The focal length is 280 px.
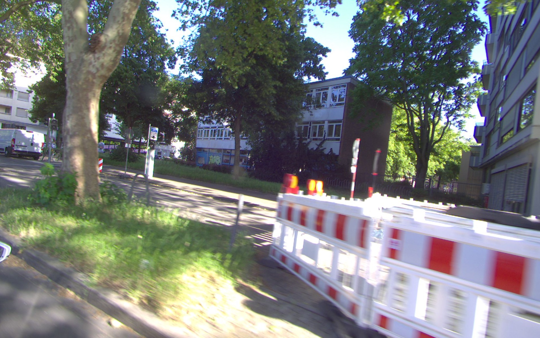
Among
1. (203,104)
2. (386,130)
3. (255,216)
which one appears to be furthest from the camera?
(386,130)

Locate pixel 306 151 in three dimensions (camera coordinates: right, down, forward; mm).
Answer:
(3382, -2330, 26672)

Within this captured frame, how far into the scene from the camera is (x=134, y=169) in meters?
22.6

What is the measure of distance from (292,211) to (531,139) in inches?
473

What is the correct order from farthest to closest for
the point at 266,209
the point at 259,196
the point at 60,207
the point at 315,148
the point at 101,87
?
the point at 315,148 → the point at 259,196 → the point at 266,209 → the point at 101,87 → the point at 60,207

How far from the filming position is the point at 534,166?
10836 millimetres

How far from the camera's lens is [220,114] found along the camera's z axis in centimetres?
2158

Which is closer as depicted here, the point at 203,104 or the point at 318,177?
the point at 203,104

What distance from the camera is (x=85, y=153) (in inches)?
206

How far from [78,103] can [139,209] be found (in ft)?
7.30

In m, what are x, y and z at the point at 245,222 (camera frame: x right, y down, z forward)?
(-0.76, 1.27, 8.06)

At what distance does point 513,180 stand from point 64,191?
1724cm

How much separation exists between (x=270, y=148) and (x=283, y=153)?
149 cm

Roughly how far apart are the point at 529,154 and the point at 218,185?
15.5 m

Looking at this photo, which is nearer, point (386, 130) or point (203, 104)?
point (203, 104)

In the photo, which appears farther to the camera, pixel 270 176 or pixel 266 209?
pixel 270 176

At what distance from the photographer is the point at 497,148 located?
59.9 feet

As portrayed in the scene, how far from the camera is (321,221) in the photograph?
3226 mm

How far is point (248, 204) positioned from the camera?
12037 mm

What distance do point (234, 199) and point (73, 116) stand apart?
810cm

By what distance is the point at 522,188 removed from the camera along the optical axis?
38.3 feet

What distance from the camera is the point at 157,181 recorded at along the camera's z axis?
53.6 feet

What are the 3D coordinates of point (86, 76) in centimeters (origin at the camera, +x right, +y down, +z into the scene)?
(-347, -180, 521)
